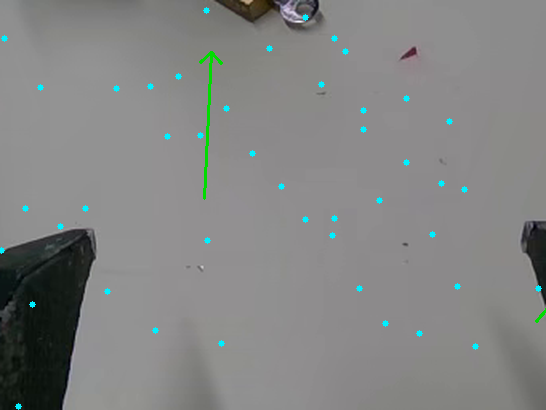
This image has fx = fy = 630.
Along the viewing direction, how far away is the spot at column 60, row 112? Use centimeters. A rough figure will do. 20 centimeters
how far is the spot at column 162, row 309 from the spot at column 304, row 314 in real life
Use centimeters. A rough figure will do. 4 centimeters
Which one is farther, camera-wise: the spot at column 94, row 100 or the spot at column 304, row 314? The spot at column 94, row 100
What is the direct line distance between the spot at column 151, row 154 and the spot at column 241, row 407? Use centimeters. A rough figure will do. 8 centimeters
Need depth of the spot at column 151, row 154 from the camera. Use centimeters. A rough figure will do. 19 centimeters
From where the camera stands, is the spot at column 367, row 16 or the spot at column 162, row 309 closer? The spot at column 162, row 309
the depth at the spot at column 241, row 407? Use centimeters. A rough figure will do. 15 centimeters
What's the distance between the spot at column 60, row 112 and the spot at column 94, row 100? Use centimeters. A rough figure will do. 1 centimeter
